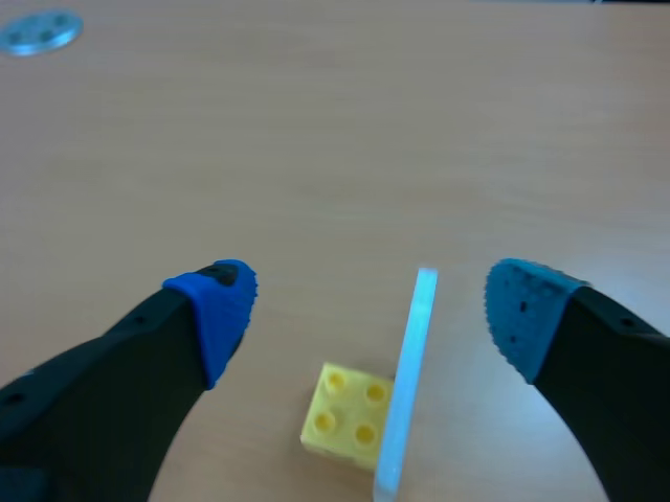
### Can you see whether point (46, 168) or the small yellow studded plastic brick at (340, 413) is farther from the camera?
The farther one is point (46, 168).

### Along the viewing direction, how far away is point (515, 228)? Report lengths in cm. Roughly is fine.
Estimated at 22 cm.

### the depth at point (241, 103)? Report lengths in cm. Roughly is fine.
30 cm or so.

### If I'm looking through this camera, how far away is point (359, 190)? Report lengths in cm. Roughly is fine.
24 cm from the camera.

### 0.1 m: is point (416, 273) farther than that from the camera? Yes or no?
Yes

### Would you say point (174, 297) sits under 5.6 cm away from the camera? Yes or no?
No

